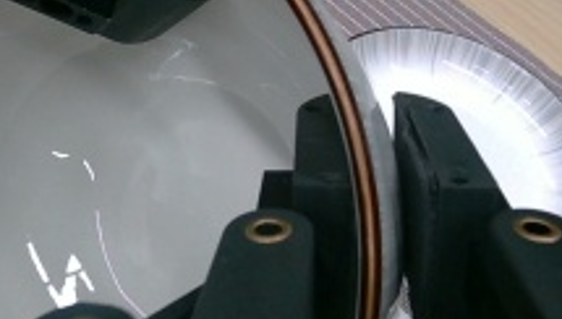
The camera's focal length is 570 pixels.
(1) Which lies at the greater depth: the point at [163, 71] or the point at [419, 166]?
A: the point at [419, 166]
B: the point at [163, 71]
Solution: B
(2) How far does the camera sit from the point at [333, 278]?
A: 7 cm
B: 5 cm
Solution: A
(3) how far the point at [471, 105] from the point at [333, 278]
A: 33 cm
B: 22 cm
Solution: A
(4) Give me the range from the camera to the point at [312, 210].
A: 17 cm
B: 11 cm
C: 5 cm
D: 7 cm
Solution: D
